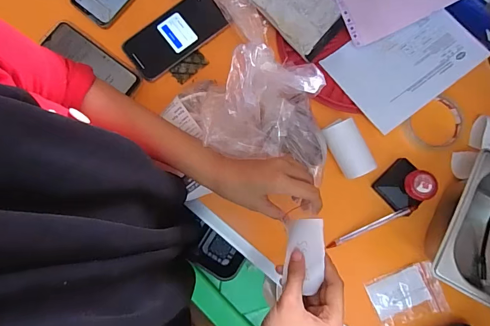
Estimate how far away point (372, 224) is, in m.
0.527
